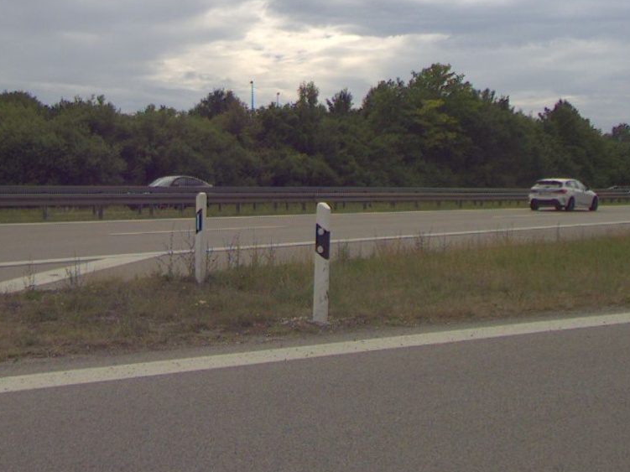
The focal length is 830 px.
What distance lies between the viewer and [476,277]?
11.5 metres

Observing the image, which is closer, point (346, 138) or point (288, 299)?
point (288, 299)

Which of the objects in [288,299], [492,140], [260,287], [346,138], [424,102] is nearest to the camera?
[288,299]

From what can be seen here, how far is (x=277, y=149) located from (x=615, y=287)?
178 feet

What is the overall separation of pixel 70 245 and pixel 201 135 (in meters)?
45.2

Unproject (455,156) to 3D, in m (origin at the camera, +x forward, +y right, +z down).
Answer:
(82.15, 12.99, -7.40)

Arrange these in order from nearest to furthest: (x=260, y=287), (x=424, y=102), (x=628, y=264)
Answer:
1. (x=260, y=287)
2. (x=628, y=264)
3. (x=424, y=102)

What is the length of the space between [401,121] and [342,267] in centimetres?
6685

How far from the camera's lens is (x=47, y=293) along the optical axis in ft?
26.1

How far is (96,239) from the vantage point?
46.9 ft

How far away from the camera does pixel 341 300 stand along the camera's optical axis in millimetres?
8584

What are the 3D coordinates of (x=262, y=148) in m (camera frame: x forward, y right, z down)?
(61.50, -3.93, -6.20)

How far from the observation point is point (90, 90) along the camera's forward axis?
191 feet

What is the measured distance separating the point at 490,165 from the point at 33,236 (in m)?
73.0

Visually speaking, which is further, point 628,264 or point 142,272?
point 628,264

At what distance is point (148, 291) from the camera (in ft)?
27.8

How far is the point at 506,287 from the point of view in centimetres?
1074

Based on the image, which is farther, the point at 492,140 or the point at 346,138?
the point at 492,140

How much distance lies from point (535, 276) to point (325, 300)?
12.5 feet

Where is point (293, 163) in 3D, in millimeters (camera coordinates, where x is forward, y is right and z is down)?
(60509, -1631, -5068)

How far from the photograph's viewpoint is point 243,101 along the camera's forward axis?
64.7 meters

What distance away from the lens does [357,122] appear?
73439 millimetres

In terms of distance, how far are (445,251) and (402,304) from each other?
195 inches
